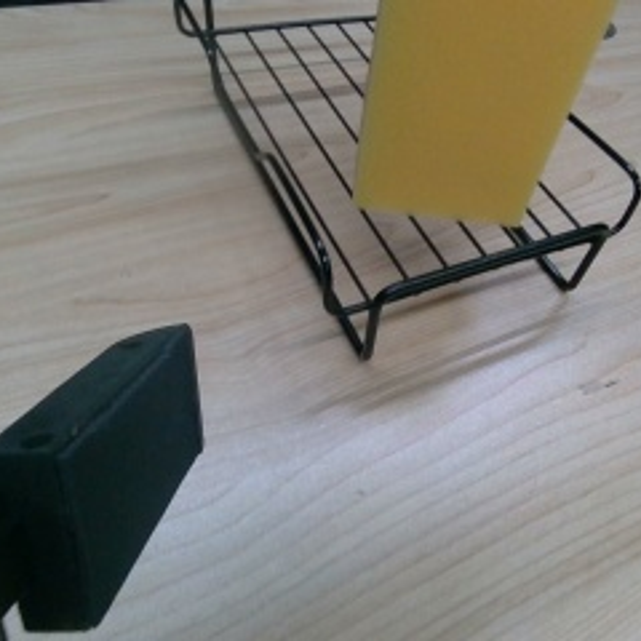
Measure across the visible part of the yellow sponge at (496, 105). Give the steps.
True size ~ 6.8 cm
Opposite edges: (369, 93), (568, 113)
Size in pixels = sqrt((568 - 369)**2 + (113 - 93)**2) = 200 px
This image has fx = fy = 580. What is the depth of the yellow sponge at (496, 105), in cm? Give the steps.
Distance = focal length * true size / size in pixels = 580 * 6.8 / 200 = 19.7 cm
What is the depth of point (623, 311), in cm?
27.1
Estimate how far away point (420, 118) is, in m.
0.199
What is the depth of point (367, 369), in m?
0.230
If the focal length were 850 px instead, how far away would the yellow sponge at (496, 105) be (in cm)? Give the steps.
Distance = focal length * true size / size in pixels = 850 * 6.8 / 200 = 28.9 cm
